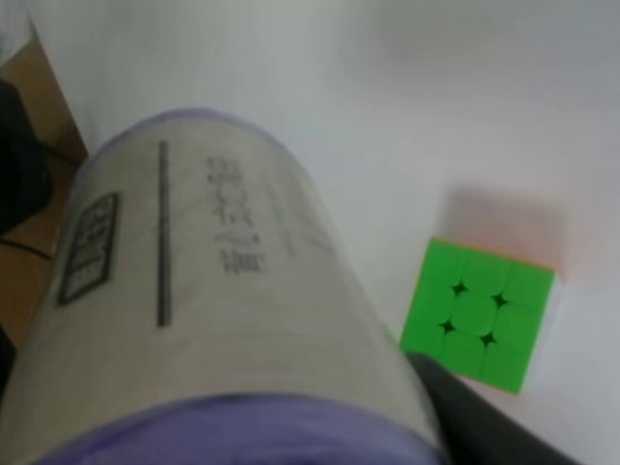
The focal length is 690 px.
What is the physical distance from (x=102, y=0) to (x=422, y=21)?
0.223 metres

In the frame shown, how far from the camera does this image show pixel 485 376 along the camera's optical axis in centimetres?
28.5

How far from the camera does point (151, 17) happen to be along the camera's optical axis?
0.449m

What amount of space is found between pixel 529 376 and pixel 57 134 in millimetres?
334

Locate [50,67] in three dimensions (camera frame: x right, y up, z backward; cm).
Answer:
(-17.7, 11.2, -48.0)

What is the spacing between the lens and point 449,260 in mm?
300

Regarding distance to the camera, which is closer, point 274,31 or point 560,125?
point 560,125

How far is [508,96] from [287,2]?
14.0 cm

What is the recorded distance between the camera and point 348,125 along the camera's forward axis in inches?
15.13

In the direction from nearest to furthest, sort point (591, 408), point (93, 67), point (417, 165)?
point (591, 408) < point (417, 165) < point (93, 67)

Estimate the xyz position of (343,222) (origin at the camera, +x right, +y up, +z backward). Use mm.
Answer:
(18, 6, -379)

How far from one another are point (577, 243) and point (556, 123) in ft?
0.192

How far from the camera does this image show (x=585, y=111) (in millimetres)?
335

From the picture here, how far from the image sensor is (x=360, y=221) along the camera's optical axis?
0.376 m

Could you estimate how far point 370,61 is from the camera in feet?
1.252

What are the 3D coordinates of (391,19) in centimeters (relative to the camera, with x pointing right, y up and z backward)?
(4.3, 11.3, -37.8)

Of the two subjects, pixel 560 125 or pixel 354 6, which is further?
pixel 354 6

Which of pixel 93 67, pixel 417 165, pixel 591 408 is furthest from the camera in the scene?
pixel 93 67

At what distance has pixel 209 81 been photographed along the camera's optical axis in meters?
0.426

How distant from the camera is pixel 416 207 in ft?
1.194

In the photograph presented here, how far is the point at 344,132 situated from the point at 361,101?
1.9 cm

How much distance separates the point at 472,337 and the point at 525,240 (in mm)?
72
